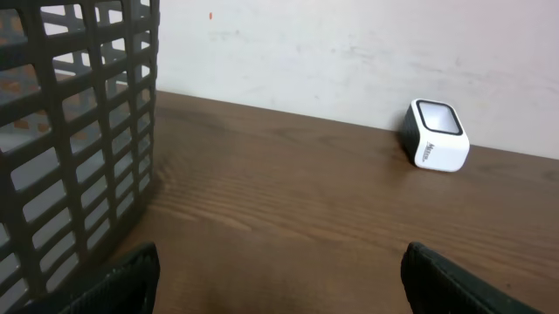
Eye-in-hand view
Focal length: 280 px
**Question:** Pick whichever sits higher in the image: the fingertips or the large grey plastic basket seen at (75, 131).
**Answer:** the large grey plastic basket seen at (75, 131)

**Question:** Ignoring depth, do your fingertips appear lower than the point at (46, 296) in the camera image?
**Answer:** no

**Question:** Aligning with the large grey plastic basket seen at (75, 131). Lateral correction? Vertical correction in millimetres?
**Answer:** 120 left; 13 up

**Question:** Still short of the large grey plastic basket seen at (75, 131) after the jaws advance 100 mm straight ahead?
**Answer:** no

